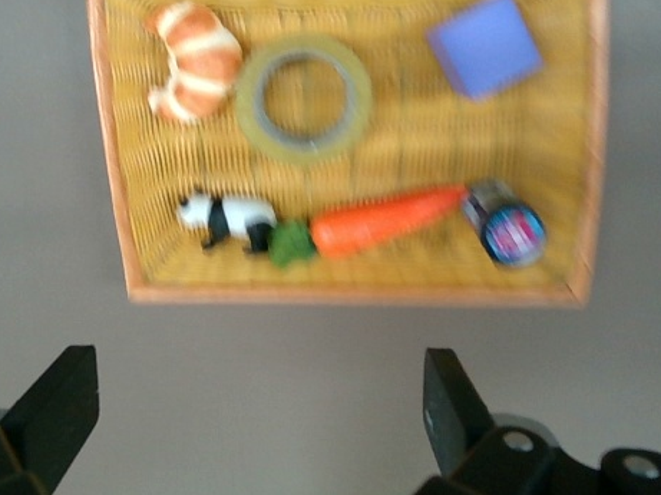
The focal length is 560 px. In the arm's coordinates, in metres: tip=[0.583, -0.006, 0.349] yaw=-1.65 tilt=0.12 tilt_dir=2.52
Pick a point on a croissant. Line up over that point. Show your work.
Croissant: pixel (207, 56)
Going straight down, the gripper lands at: (307, 166)
Gap right in the picture ≈ -0.078 m
Gap up in the picture ≈ 0.101 m
Picture right, in the arm's axes = (cos(yaw), sin(yaw)) = (cos(-1.65), sin(-1.65)) = (-0.079, -0.997)
Picture up, in the arm's axes = (-sin(yaw), cos(yaw)) = (0.997, -0.079)
Move = gap right · picture right + gap up · picture up = -0.078 · (-0.079, -0.997) + 0.101 · (0.997, -0.079) = (0.107, 0.070) m
Target = tip + move = (0.583, -0.006) + (0.107, 0.070) = (0.690, 0.064) m
Length of the move = √(0.107² + 0.070²) = 0.128 m
Lined up to begin with (within 0.02 m)? 0.128 ≥ 0.02, so no
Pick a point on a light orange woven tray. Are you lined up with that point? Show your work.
Light orange woven tray: pixel (535, 137)
Going straight down, the gripper lands at: (307, 166)
Gap right in the picture ≈ 0.199 m
Gap up in the picture ≈ 0.027 m
Picture right, in the arm's axes = (cos(yaw), sin(yaw)) = (cos(-1.65), sin(-1.65)) = (-0.079, -0.997)
Picture up, in the arm's axes = (-sin(yaw), cos(yaw)) = (0.997, -0.079)
Move = gap right · picture right + gap up · picture up = 0.199 · (-0.079, -0.997) + 0.027 · (0.997, -0.079) = (0.011, -0.201) m
Target = tip + move = (0.583, -0.006) + (0.011, -0.201) = (0.594, -0.207) m
Length of the move = √(0.011² + (-0.201)²) = 0.201 m
Lined up (within 0.02 m)? 0.201 ≥ 0.02, so no
